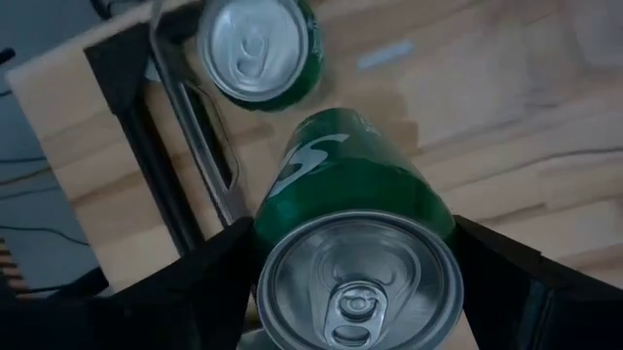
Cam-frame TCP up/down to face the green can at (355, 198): Up
